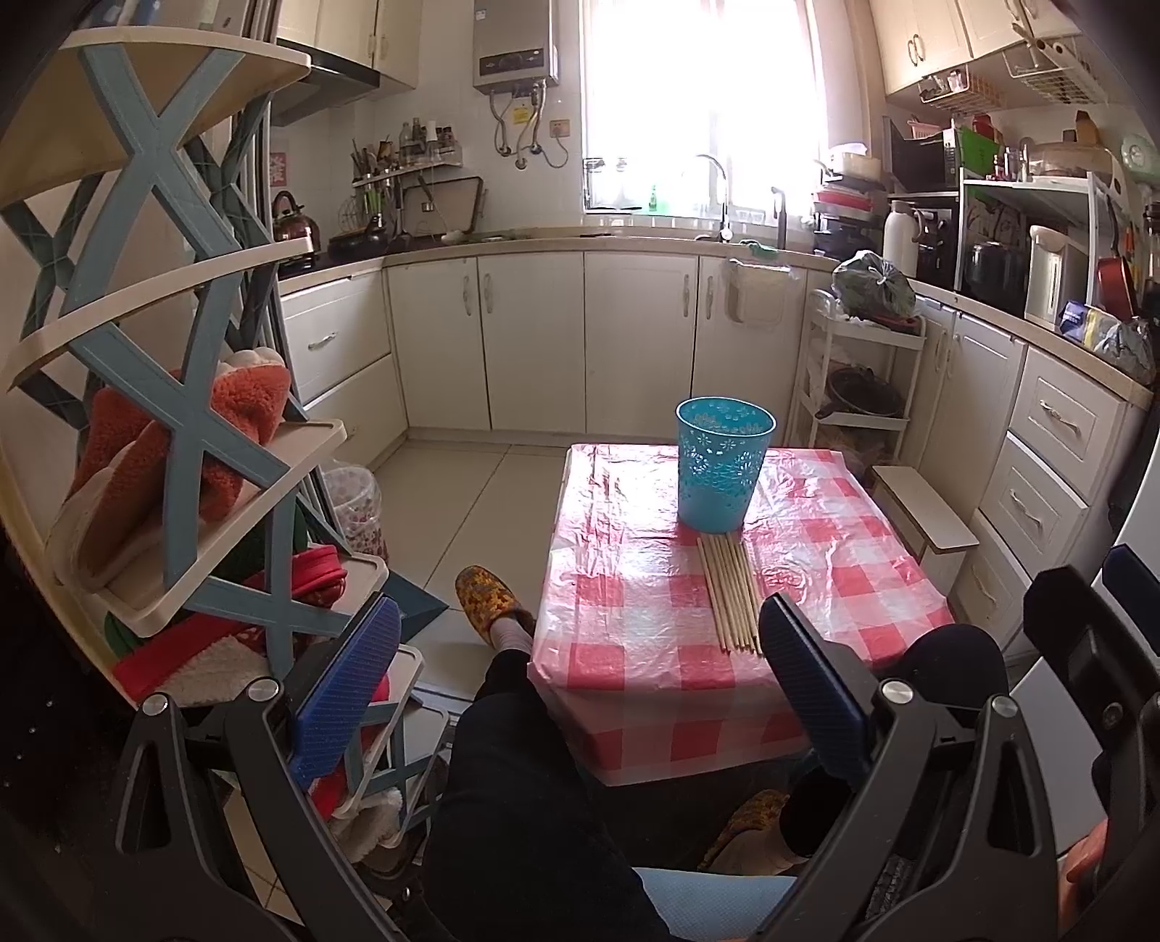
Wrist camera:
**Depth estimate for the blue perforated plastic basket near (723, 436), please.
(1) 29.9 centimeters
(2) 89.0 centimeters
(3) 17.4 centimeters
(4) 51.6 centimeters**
4

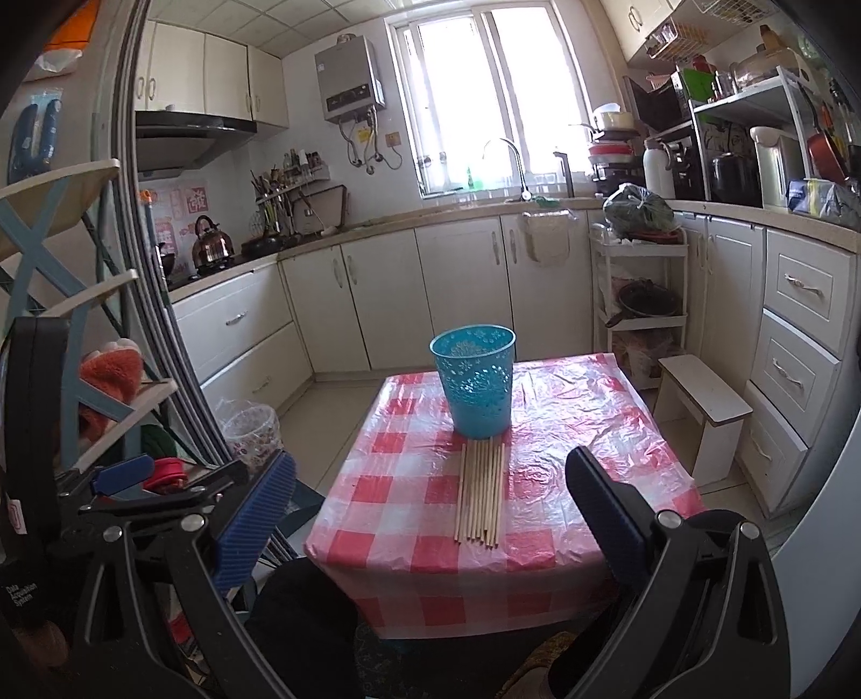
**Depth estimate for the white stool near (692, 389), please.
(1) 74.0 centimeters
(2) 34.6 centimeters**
1

